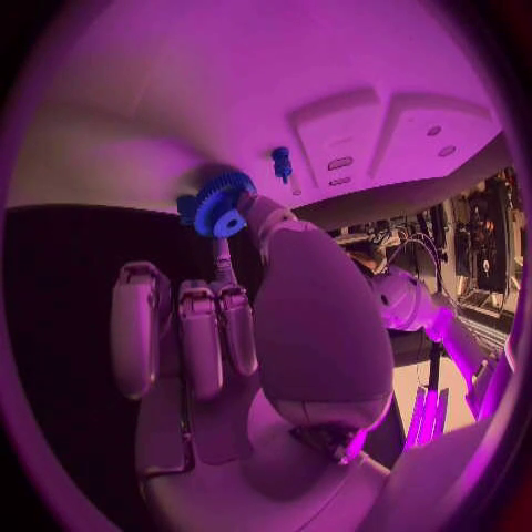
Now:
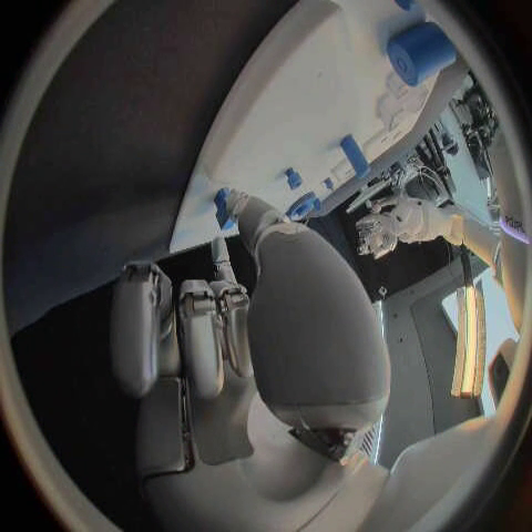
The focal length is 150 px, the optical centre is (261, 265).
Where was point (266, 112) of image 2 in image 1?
out of view
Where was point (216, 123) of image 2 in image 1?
out of view
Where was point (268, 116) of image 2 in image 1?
out of view
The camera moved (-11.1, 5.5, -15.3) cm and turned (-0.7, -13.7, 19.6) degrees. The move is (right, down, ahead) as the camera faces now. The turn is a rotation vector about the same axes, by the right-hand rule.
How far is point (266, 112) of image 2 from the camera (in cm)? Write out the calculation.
Match in image 1: out of view, so can't triangulate
Depth ≈ 6.2 cm
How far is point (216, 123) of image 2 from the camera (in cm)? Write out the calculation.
Match in image 1: out of view, so can't triangulate
Depth ≈ 7.0 cm
